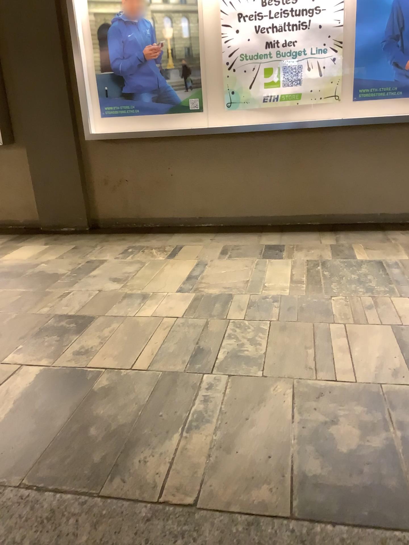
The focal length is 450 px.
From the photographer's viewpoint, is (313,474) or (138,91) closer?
(313,474)

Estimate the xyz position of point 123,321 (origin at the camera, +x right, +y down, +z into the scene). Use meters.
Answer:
(-0.37, 0.25, 2.09)

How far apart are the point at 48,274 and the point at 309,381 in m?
1.86

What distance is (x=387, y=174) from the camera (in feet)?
11.1

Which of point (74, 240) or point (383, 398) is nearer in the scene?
point (383, 398)

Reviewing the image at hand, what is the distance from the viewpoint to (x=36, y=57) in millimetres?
3570

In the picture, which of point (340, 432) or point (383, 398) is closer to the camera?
point (340, 432)

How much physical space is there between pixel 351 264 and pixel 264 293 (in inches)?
26.8

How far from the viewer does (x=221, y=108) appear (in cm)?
345

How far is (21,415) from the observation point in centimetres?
146

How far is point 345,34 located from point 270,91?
613mm

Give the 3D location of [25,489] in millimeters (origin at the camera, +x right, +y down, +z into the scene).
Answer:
(-454, 570, 1158)

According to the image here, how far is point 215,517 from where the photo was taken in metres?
1.05

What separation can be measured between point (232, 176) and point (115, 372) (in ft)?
7.64

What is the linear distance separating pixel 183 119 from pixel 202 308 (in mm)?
1898

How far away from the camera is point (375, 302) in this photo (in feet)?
7.00

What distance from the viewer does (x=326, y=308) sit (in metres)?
2.10

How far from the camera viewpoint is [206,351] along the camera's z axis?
1.78m

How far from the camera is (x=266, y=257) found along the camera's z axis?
289 cm

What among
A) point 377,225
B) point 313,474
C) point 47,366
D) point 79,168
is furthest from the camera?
point 79,168

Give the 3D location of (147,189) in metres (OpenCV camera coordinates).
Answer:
(-0.48, -0.65, 3.82)

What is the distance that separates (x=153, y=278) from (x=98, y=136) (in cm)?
166

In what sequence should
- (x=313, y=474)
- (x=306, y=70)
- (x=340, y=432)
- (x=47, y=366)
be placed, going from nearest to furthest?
(x=313, y=474) < (x=340, y=432) < (x=47, y=366) < (x=306, y=70)
